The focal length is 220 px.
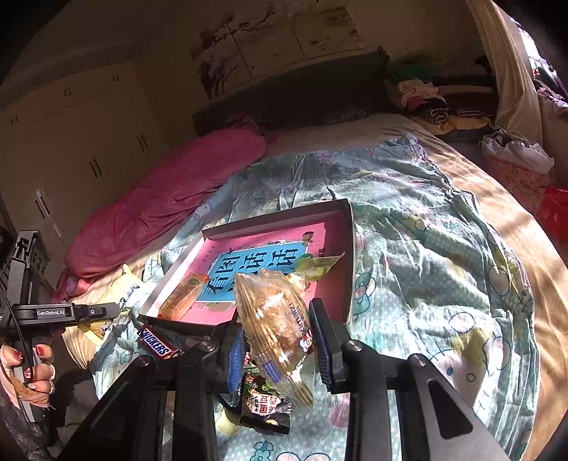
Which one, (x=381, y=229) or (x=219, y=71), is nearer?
(x=381, y=229)

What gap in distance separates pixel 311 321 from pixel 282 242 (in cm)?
24.7

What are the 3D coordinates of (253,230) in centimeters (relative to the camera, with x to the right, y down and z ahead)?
(-5.3, -3.4, 40.5)

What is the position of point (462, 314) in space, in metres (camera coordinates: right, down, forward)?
(0.176, 0.065, 0.151)

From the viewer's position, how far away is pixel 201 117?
214.1cm

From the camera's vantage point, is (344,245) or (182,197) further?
(182,197)

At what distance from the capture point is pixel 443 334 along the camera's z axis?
14.4 cm

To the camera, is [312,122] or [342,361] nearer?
[342,361]

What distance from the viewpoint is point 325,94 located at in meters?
1.579

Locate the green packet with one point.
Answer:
(315, 266)

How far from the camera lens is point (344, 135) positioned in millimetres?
956

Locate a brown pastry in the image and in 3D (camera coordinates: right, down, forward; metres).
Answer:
(273, 311), at (-0.004, 0.030, 0.102)

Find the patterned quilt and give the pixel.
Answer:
(426, 249)

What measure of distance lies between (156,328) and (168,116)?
10.004 feet

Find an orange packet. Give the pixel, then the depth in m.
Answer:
(184, 294), 0.287 m

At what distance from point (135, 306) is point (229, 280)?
19.7cm

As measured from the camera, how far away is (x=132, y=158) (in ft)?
6.852

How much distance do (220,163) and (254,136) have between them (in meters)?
0.315

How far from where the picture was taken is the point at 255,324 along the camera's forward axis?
9.6 centimetres

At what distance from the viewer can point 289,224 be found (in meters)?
0.377

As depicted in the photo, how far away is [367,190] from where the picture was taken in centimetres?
40.1

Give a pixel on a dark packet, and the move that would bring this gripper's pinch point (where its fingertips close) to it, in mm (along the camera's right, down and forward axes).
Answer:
(267, 408), offset (-13, 93, 12)
